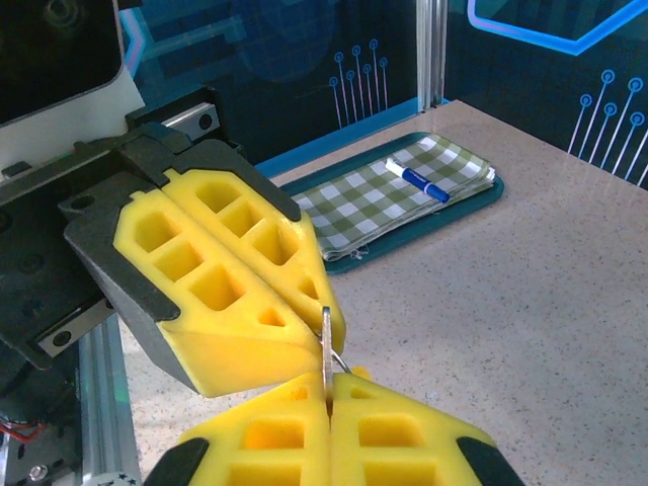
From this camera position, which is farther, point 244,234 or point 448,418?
point 244,234

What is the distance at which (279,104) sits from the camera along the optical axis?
2.349 ft

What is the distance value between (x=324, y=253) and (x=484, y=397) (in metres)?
0.25

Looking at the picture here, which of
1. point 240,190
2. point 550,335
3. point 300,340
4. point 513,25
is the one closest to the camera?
point 300,340

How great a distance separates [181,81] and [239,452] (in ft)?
2.17

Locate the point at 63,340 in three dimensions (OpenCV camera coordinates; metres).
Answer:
(-0.088, 0.031, 0.131)

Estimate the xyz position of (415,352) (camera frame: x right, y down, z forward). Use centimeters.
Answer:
(9.6, 11.3, 42.3)

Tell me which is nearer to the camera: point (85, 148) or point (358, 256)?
point (85, 148)

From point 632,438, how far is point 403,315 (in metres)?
0.23

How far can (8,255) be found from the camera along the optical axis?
4.08 inches

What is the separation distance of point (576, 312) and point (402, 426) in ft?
1.44

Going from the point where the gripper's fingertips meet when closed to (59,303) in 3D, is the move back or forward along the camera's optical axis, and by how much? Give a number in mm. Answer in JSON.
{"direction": "forward", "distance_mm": 29}

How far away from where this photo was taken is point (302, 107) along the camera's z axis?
74.1 centimetres

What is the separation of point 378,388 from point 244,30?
0.66 m

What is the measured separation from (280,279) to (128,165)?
0.06 m

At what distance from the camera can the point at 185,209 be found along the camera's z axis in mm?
107

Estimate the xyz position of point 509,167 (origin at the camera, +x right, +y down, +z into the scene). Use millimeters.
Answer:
(288, -124, 615)

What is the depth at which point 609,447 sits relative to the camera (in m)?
0.33

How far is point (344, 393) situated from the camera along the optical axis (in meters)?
0.08

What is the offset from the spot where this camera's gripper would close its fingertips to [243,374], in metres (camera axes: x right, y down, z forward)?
(-0.022, -0.003, 0.006)

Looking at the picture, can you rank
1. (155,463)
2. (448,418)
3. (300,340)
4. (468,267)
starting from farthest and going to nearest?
(468,267)
(155,463)
(300,340)
(448,418)

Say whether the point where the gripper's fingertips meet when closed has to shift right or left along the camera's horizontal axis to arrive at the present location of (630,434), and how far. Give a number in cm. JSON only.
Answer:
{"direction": "right", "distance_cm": 26.0}

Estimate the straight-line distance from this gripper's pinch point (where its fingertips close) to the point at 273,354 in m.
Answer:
0.02

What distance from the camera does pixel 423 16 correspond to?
2.384 feet

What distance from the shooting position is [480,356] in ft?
1.34

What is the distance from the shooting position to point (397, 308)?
1.530 ft

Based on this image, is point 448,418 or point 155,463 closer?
point 448,418
